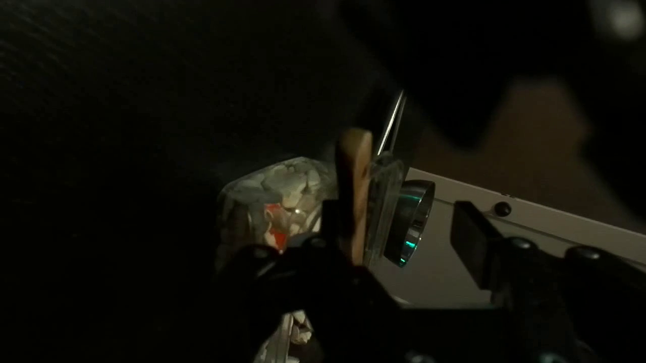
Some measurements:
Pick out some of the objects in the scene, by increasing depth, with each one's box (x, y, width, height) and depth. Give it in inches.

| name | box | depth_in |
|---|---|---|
| clear plastic container | [216, 153, 187, 210] | 8.1 |
| metal bowl | [384, 180, 51, 87] | 17.7 |
| white metal panel | [374, 168, 272, 140] | 75.1 |

